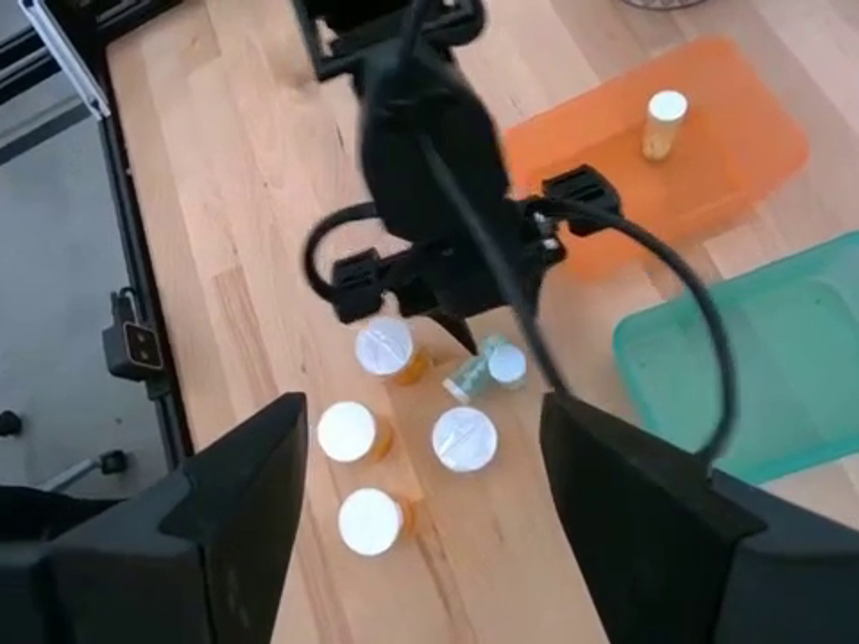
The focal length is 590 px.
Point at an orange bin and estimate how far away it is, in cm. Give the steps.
Pixel: (688, 194)
Endpoints: (618, 77), (695, 238)
Apparent span = √((695 − 618)² + (238 − 77)²) = 178 px
True span ≈ 14.3 cm
Distance from the camera = focal length × true span / apparent span = 590 × 14.3 / 178 = 47.4 cm
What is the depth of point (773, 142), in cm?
42.4
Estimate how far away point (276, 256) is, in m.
0.572
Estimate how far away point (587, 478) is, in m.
0.089
